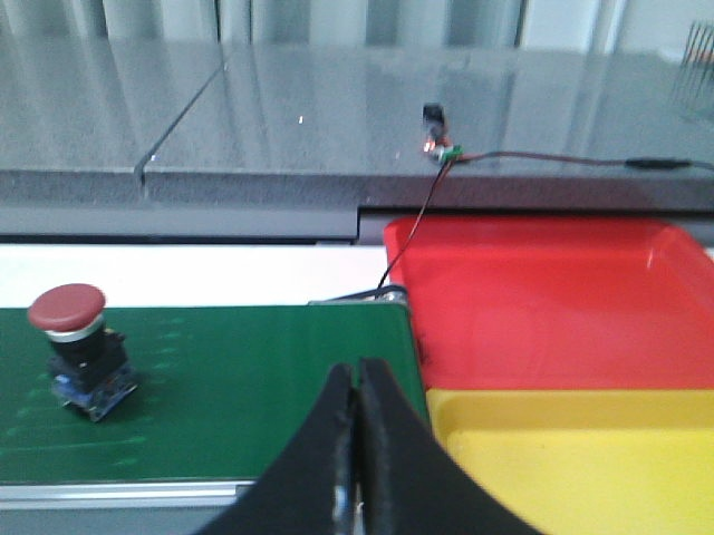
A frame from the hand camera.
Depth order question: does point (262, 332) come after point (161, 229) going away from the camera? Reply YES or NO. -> NO
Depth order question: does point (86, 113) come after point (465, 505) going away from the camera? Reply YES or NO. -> YES
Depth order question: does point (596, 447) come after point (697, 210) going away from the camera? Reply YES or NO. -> NO
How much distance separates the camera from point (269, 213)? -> approximately 60.2 cm
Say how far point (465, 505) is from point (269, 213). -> approximately 55.2 cm
